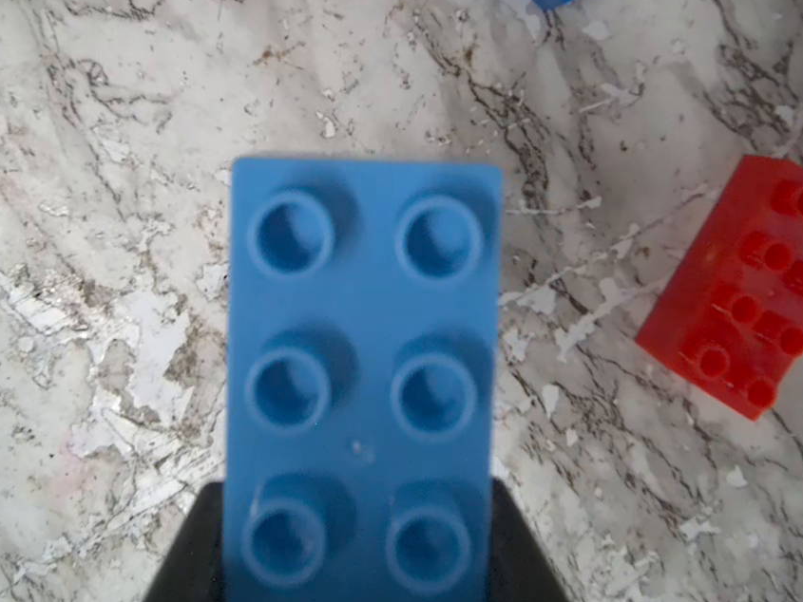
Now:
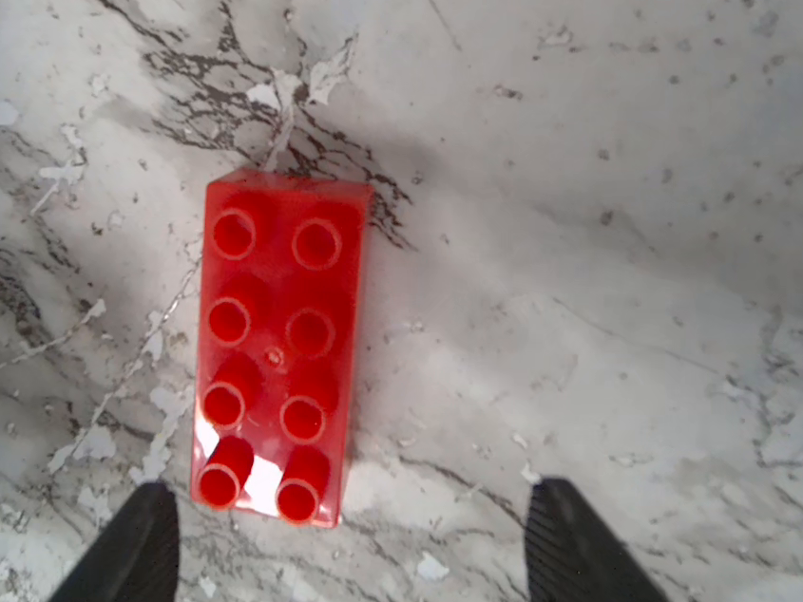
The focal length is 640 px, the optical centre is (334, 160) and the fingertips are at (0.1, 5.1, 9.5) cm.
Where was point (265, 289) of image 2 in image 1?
out of view
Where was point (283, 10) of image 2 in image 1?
out of view
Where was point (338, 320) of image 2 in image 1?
out of view
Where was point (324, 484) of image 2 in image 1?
[769, 389]
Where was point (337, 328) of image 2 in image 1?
out of view
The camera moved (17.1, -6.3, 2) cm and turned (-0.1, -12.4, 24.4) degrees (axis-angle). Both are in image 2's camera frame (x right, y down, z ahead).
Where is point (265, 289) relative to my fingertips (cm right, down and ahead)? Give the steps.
Same point in image 1: out of view, so can't triangulate
Depth by eye: about 12.4 cm
Right of the camera: about -1.3 cm
Down from the camera: about 2.3 cm
From the fingertips = (right, down, depth) - fingertips = (-1.3, 2.3, 12.4) - (0.1, 5.1, 9.5) = (-1.4, -2.8, 2.9) cm
Between the fingers? no
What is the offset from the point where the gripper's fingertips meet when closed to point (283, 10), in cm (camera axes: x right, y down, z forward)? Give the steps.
Same point in image 1: out of view, so can't triangulate
Depth by eye: about 13.8 cm
Right of the camera: about -1.1 cm
Down from the camera: about -3.0 cm
From the fingertips = (right, down, depth) - fingertips = (-1.1, -3.0, 13.8) - (0.1, 5.1, 9.5) = (-1.2, -8.1, 4.3) cm
Between the fingers? no
